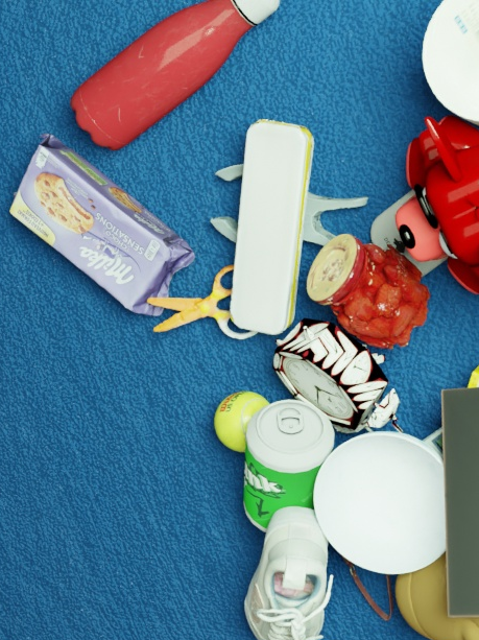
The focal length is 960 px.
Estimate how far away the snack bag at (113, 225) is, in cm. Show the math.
Edges: (26, 169), (169, 285)
True size ≈ 19.8 cm
Size in pixels = √((169 - 26)² + (285 - 169)²) = 184 px
Depth = focal length · true size / size in pixels = 960 · 19.8 / 184 = 103.3 cm
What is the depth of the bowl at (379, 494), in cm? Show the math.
Edges: (379, 431), (379, 573)
True size ≈ 14.1 cm
Size in pixels = 573 - 431 = 142 px
Depth = focal length · true size / size in pixels = 960 · 14.1 / 142 = 95.3 cm
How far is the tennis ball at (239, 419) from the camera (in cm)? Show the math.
Edges: (254, 392), (226, 447)
True size ≈ 6.6 cm
Size in pixels = √((254 - 226)² + (447 - 392)²) = 62 px
Depth = focal length · true size / size in pixels = 960 · 6.6 / 62 = 102.2 cm
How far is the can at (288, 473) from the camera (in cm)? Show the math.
Edges: (265, 406), (265, 529)
True size ≈ 12.7 cm
Size in pixels = 529 - 406 = 123 px
Depth = focal length · true size / size in pixels = 960 · 12.7 / 123 = 99.1 cm
